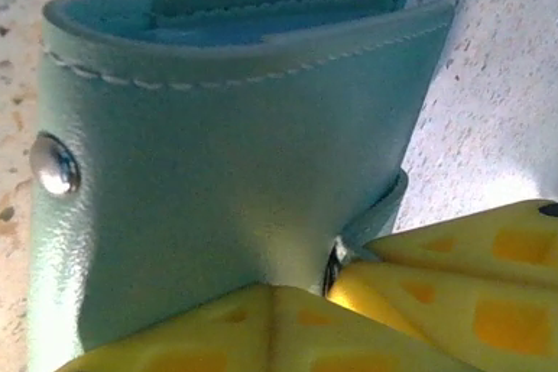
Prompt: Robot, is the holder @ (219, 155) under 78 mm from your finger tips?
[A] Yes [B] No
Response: A

